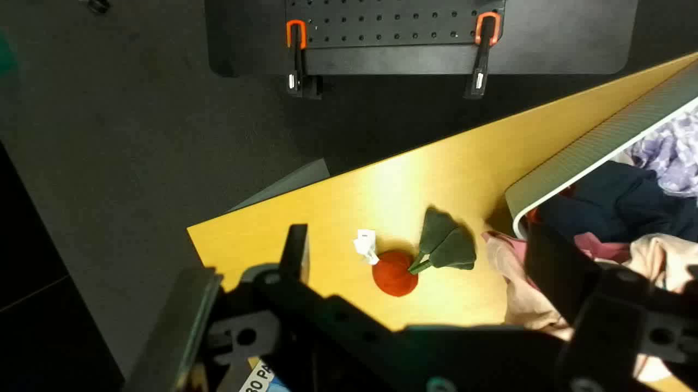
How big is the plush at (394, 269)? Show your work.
True size ≈ 8.6 cm
Endpoints: (390, 249), (399, 296)
Size in pixels = √((399 - 390)² + (296 - 249)²) = 48 px
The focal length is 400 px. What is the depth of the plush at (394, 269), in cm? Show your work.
Depth = focal length · true size / size in pixels = 400 · 8.6 / 48 = 71.7 cm
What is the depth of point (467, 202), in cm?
69.6
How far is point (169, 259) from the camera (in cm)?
186.2
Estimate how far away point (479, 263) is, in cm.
72.1
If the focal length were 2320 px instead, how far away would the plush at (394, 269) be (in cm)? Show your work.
Depth = focal length · true size / size in pixels = 2320 · 8.6 / 48 = 415.7 cm
